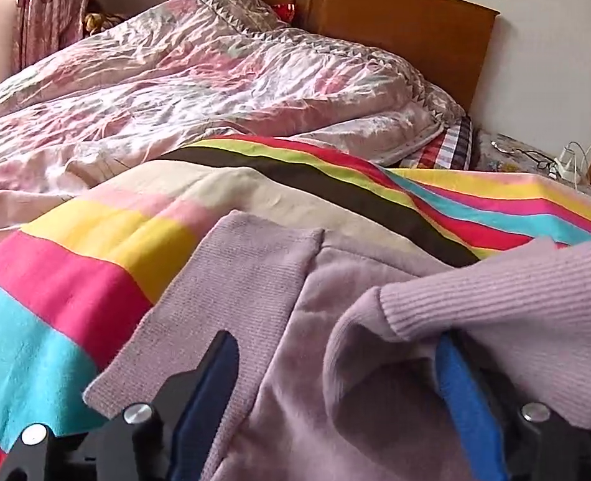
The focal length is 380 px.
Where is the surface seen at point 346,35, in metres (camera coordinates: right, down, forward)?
(0.178, -0.776, 1.301)

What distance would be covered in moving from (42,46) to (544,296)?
2098 millimetres

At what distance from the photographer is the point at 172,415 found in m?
0.080

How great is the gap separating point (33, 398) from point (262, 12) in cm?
159.2

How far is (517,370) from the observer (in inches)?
3.71

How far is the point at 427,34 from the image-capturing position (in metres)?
1.167

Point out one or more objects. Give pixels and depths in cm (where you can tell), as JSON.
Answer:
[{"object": "striped blanket", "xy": [79, 281]}, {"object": "ribbed cuff", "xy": [515, 313], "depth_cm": 8.6}, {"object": "pink floral quilt", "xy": [154, 95]}]

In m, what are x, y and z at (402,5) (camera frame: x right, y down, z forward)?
(0.362, -0.845, 1.152)

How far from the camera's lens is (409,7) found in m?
1.146

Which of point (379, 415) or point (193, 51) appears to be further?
point (193, 51)

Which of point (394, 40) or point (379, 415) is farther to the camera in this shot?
point (394, 40)

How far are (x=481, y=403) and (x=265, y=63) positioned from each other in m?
1.269

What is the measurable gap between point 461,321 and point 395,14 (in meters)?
1.405

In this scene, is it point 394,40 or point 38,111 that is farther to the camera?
point 394,40

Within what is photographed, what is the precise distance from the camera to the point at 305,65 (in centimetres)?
110.4

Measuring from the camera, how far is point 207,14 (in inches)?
53.36

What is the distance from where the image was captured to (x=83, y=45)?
1233 mm

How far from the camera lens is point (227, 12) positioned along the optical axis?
1.345 m
